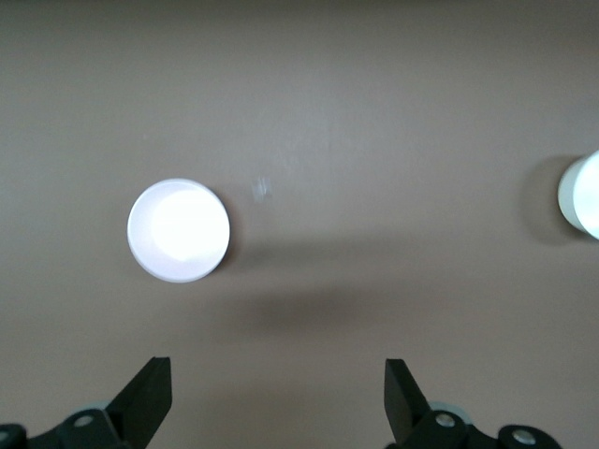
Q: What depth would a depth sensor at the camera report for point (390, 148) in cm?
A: 45.8
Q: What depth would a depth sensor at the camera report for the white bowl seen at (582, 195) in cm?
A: 44.7
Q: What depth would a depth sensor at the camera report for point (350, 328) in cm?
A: 47.9
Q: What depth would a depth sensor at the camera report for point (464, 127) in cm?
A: 45.6
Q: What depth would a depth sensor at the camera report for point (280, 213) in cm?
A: 46.4
